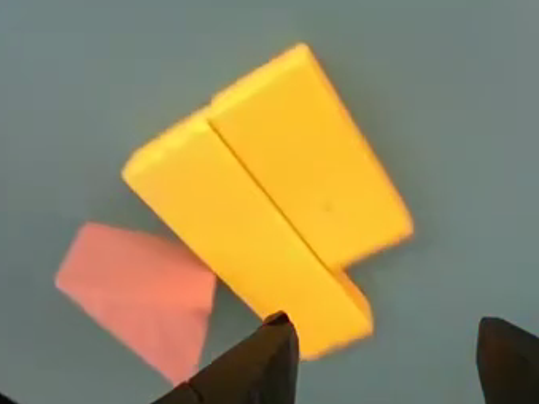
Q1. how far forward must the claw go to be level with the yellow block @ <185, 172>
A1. Close to 40 mm.

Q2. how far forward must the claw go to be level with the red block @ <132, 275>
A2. Close to 45 mm.

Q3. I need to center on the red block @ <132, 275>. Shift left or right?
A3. I'm going with left.

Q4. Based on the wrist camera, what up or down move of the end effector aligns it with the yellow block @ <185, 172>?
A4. Estimate: 27 mm up.

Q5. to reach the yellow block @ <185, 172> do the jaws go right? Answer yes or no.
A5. No.

